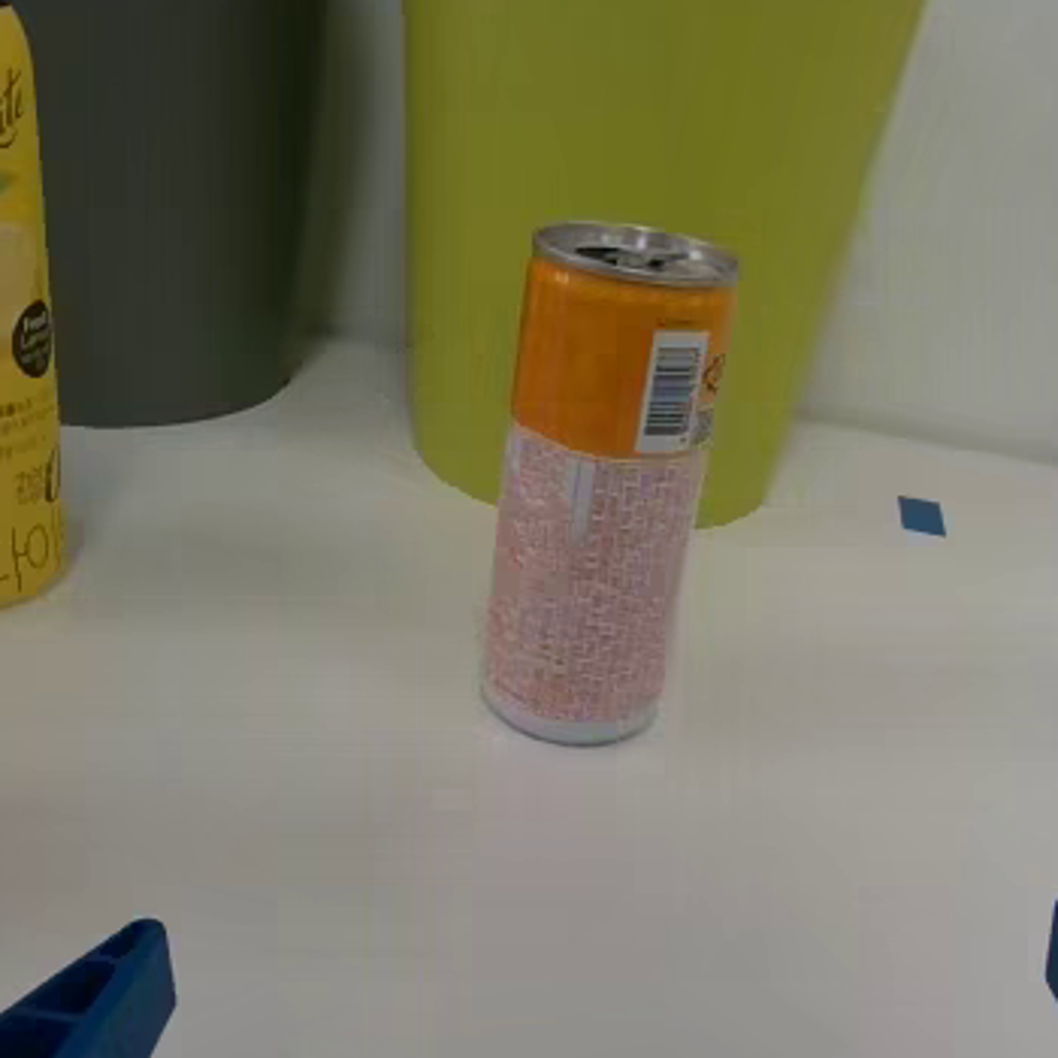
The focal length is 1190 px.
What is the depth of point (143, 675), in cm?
33.0
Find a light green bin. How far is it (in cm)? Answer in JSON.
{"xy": [751, 55], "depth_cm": 37.3}
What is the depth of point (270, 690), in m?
0.333
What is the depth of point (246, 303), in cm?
48.9
